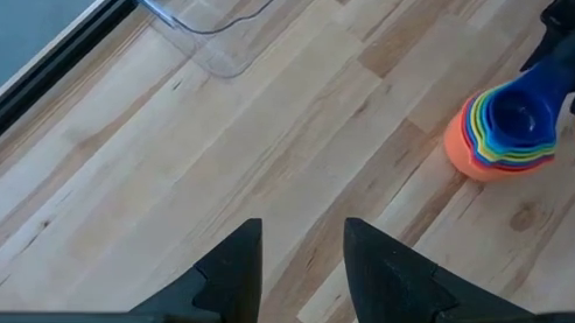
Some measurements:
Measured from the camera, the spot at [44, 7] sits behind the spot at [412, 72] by 39.0 in.
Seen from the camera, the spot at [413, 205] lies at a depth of 15.2 in.
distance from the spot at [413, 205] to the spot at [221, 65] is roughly 10.0 in
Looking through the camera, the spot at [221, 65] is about 16.6 in away.
